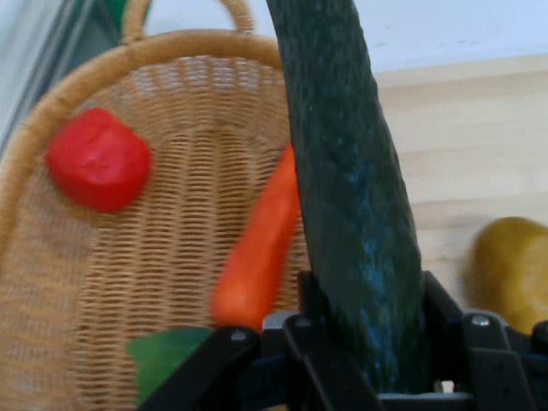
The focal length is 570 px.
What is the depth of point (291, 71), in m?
0.171
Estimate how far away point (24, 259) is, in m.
0.433
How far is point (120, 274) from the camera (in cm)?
44.0
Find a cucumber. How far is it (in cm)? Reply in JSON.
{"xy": [365, 259], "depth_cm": 14.8}
